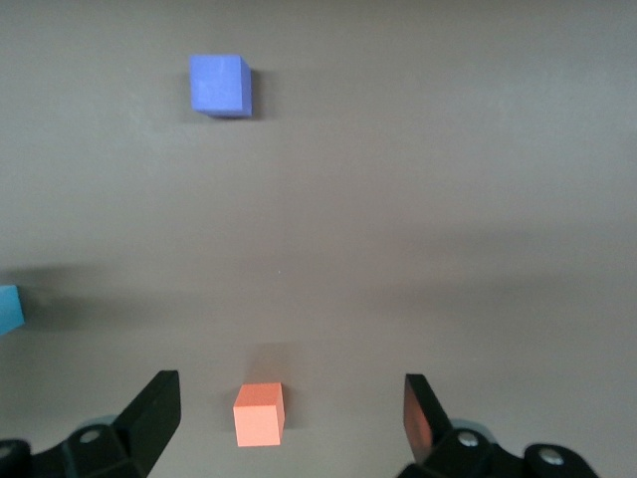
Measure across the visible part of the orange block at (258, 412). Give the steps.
Real size ≈ 8.3 cm
Opposite edges: (257, 384), (260, 445)
Size in pixels = sqrt((260 - 257)^2 + (445 - 384)^2) = 61 px
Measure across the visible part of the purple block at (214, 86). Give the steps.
Real size ≈ 7.5 cm
Opposite edges: (190, 86), (252, 86)
Size in pixels = 252 - 190 = 62 px
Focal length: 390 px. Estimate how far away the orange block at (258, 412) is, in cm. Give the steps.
Distance = focal length * real size / size in pixels = 390 * 8.3 / 61 = 53.1 cm
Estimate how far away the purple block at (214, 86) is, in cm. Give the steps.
Distance = focal length * real size / size in pixels = 390 * 7.5 / 62 = 47.2 cm
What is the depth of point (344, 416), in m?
0.596
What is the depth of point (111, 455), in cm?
10.1
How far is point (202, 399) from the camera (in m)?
0.591
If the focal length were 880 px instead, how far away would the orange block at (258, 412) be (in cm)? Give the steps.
Distance = focal length * real size / size in pixels = 880 * 8.3 / 61 = 119.7 cm
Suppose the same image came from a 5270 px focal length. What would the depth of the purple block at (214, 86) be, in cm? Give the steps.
Distance = focal length * real size / size in pixels = 5270 * 7.5 / 62 = 637.5 cm
